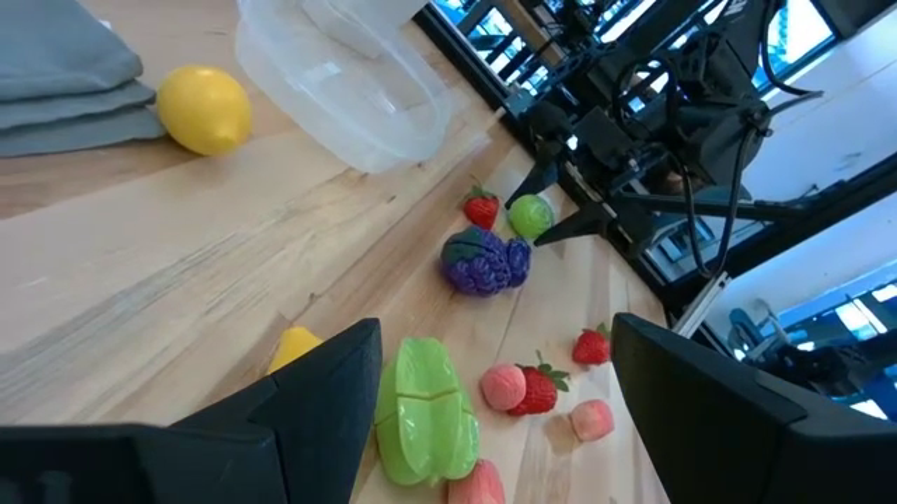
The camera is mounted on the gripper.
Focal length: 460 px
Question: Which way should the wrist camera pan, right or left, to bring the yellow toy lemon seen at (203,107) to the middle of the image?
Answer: Left

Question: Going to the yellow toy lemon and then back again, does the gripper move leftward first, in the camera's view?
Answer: Yes

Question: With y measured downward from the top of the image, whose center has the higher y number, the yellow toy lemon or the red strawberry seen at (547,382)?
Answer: The red strawberry

